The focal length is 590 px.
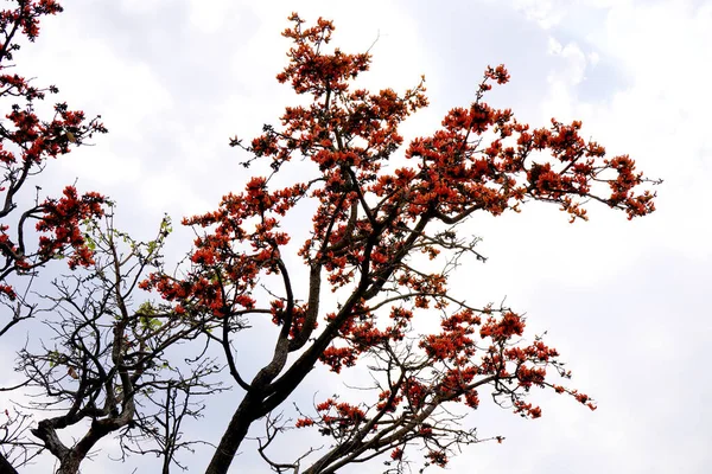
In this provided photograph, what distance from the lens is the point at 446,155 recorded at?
8.12 m

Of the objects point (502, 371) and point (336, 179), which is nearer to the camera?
point (336, 179)

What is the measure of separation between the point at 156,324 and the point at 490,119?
6354mm

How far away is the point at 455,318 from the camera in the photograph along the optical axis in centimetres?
998

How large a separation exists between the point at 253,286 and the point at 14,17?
645cm

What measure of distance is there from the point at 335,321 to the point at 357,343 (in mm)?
1179

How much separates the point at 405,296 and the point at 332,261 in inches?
58.4

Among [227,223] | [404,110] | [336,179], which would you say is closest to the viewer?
[336,179]

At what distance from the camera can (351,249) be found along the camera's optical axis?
974 centimetres

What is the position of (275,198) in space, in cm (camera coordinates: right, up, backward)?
(-113, 54, -832)

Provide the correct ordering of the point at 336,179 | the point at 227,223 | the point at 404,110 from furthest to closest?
the point at 404,110 → the point at 227,223 → the point at 336,179

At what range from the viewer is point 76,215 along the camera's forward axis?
9977 mm

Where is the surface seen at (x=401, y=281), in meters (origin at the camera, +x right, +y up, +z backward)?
(0.82, -0.80, -10.62)

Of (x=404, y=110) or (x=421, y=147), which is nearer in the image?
(x=421, y=147)

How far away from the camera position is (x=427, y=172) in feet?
26.0

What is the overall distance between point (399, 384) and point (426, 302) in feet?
11.3

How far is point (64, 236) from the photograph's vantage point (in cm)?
984

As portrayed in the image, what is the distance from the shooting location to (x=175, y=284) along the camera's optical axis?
8.84m

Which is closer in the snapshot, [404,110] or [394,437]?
[394,437]

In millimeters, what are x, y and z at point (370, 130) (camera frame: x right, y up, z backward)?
(252, 1804, -10008)

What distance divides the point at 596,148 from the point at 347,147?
381 cm

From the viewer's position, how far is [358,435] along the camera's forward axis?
7027 millimetres

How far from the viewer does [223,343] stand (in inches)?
277
